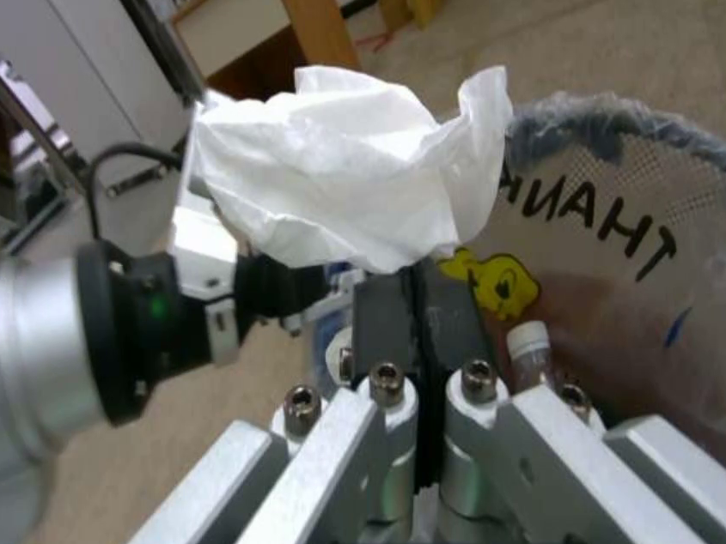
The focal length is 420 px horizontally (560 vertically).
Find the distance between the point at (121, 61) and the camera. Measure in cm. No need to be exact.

193 cm

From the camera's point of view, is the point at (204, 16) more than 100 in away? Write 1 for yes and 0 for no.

0

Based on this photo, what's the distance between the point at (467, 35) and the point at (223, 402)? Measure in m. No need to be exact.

1.08 m

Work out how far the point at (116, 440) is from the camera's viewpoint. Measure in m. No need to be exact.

0.98 m

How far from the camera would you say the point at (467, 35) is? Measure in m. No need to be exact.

1.32 m

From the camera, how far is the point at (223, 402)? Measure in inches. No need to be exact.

34 in

